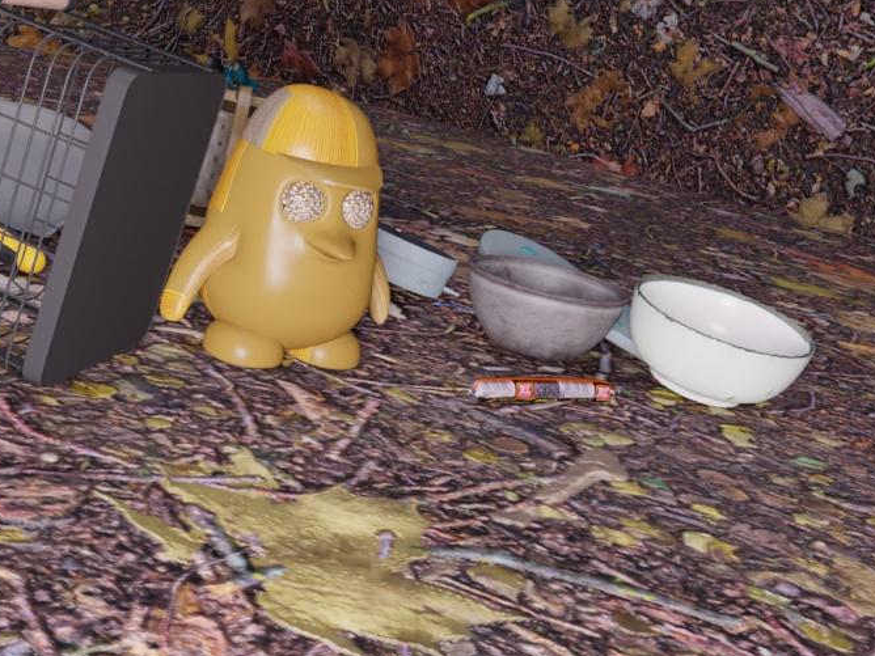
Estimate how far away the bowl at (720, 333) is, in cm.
103.5
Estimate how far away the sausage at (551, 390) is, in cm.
92.7
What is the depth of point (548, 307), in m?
1.044
